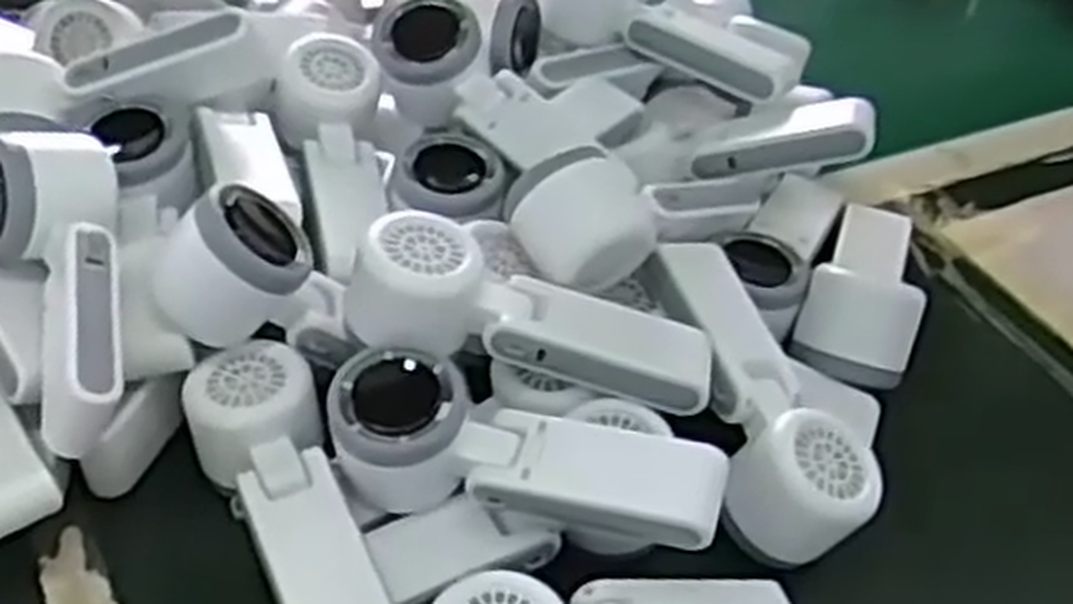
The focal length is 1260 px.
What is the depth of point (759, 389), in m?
0.567
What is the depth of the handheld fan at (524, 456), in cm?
53.3
